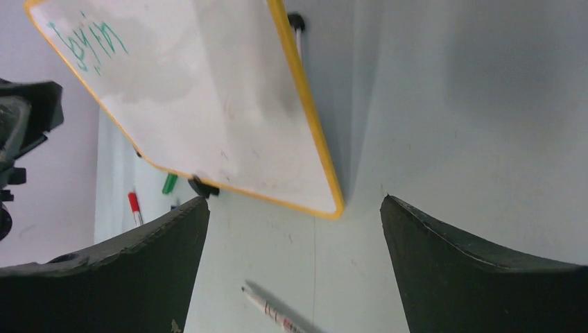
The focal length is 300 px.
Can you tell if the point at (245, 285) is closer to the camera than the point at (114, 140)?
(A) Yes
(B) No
A
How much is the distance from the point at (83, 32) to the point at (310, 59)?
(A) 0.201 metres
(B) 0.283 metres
A
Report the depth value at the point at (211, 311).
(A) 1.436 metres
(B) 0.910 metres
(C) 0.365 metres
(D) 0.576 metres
C
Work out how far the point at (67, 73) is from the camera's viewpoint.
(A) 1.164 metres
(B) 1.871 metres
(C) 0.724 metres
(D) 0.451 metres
C
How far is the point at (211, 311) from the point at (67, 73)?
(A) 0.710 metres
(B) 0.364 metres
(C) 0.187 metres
A
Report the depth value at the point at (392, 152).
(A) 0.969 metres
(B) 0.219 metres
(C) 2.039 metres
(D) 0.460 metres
B
